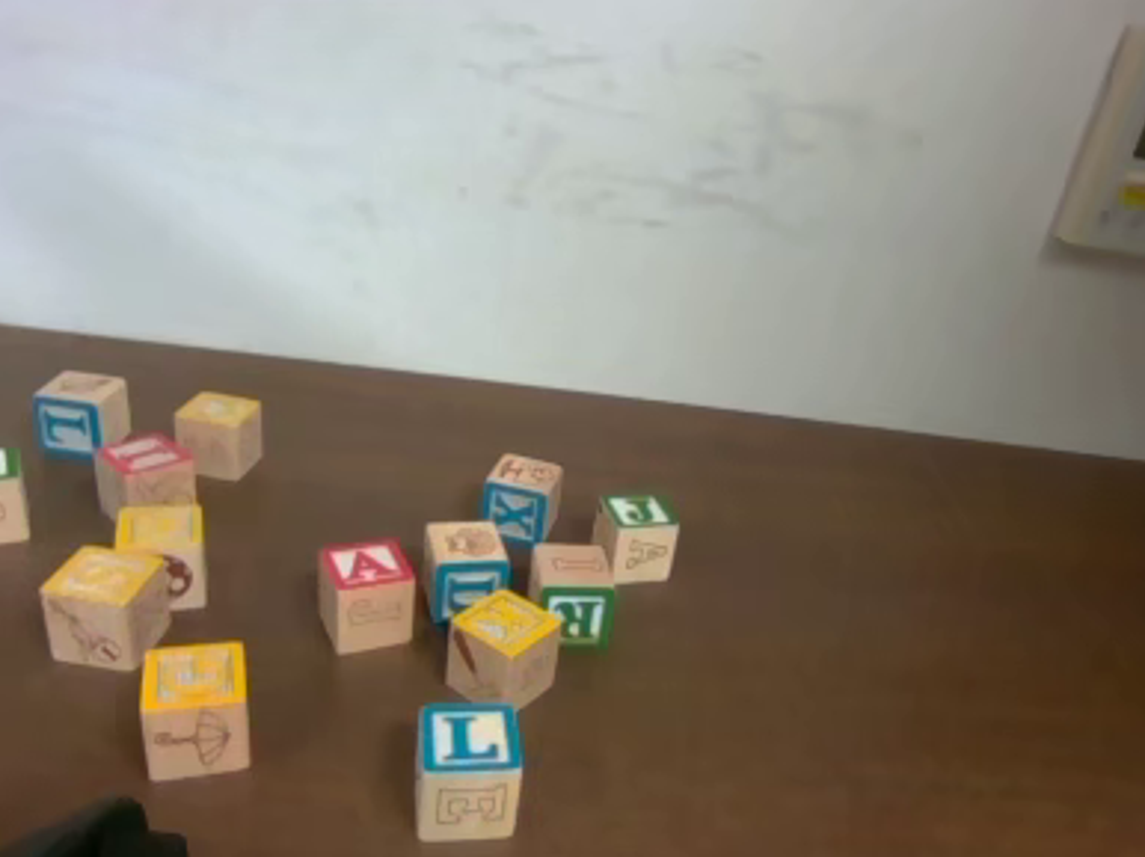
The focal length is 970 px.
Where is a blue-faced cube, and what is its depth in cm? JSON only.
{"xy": [523, 481], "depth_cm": 45.1}
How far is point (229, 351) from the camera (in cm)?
60.9
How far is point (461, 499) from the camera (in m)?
0.492
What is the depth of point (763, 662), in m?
0.410
